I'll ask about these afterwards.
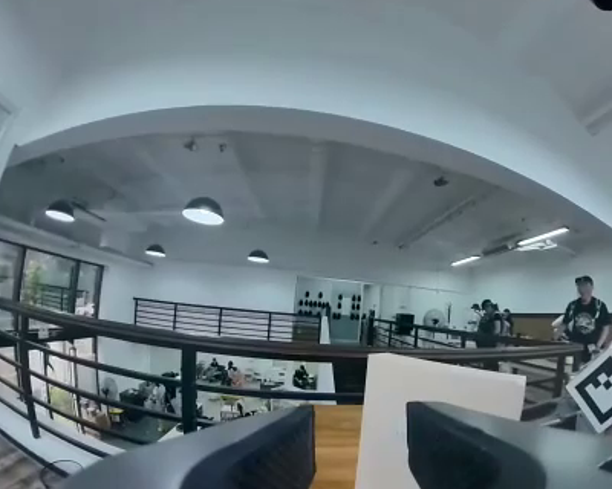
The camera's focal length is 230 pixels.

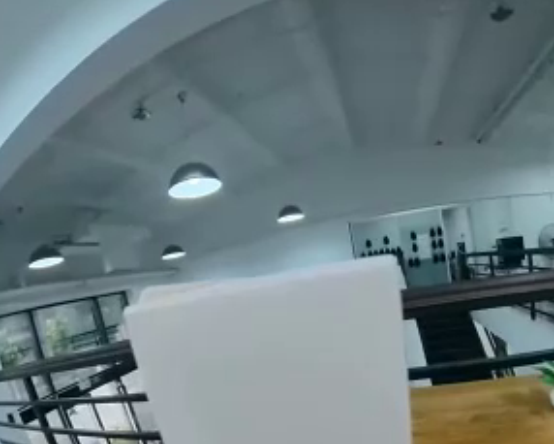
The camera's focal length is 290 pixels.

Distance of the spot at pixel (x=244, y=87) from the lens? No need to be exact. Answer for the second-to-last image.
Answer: 1.2 m
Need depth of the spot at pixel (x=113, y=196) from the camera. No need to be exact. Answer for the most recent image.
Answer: 5.1 m
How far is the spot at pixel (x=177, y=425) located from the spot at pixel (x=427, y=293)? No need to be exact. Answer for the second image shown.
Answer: 0.7 m
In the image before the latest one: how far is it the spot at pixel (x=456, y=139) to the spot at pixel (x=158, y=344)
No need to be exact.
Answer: 1.9 m
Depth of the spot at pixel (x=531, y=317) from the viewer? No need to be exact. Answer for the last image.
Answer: 2.8 m
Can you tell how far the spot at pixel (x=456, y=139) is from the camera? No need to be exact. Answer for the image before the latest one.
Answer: 1.2 m
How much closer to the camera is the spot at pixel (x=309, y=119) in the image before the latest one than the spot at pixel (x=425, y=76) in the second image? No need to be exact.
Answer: 2.7 m
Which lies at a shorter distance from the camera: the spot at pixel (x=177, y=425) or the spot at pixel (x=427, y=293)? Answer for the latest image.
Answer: the spot at pixel (x=177, y=425)
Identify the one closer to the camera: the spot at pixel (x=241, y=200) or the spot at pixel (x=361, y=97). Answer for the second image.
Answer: the spot at pixel (x=361, y=97)
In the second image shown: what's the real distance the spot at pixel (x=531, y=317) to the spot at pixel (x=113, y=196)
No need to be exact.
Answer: 6.7 m
